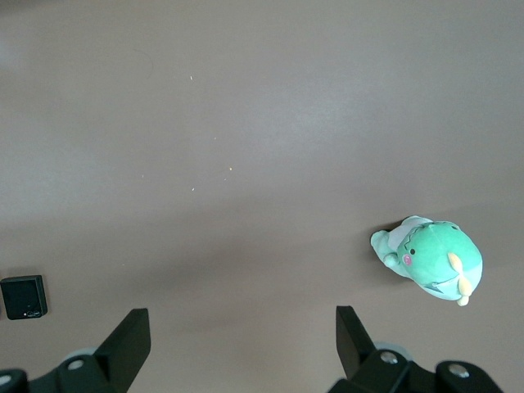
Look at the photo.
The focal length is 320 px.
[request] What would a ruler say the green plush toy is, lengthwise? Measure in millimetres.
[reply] 150 mm.
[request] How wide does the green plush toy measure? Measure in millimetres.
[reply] 97 mm.
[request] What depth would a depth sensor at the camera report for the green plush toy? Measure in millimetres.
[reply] 428 mm.
